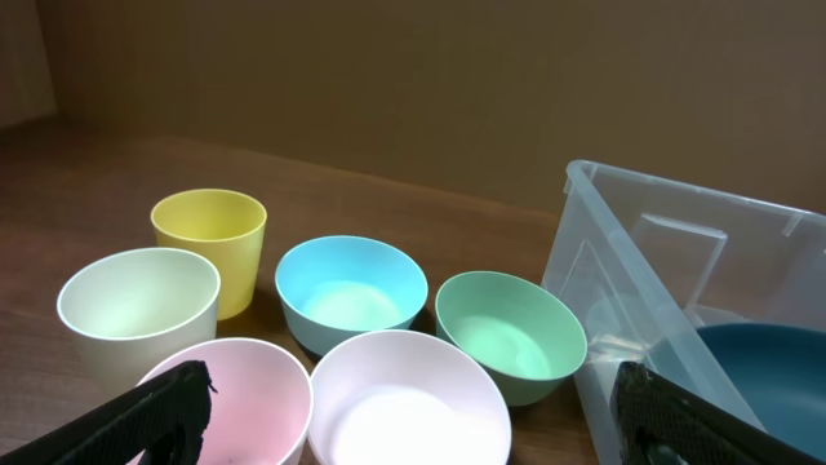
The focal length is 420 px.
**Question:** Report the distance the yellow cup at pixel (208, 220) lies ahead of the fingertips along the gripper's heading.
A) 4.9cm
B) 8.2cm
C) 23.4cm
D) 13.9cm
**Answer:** C

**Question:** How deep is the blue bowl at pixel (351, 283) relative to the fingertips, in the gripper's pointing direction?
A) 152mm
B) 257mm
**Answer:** B

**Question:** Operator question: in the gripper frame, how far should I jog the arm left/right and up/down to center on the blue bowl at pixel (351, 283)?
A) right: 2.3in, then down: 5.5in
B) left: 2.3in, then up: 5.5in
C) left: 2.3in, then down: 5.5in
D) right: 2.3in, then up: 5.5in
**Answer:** C

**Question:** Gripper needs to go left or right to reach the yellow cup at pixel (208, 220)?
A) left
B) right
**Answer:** A

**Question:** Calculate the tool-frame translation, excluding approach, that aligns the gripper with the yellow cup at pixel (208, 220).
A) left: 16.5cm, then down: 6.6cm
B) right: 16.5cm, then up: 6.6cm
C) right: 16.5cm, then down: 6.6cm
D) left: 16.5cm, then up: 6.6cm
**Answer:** A

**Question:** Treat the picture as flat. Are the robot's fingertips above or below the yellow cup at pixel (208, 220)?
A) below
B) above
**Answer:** A

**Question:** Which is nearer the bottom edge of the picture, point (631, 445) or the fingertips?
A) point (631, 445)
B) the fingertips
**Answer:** A

